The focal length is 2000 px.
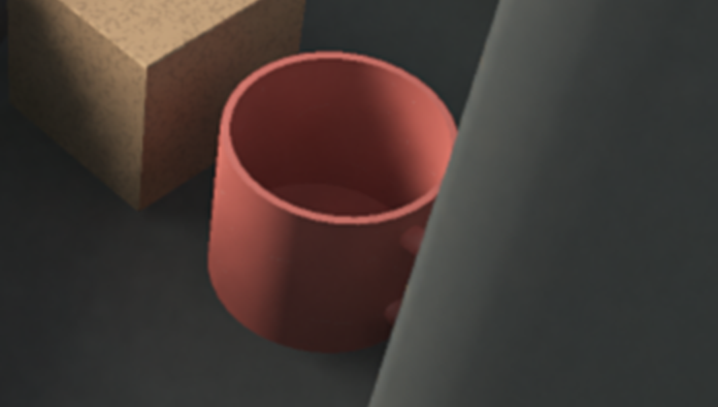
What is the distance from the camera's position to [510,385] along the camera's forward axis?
0.307 meters

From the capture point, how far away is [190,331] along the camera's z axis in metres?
0.798

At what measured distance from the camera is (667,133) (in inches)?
10.16

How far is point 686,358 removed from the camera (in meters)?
0.283

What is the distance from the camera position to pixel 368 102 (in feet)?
2.681

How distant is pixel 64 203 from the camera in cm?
83.6
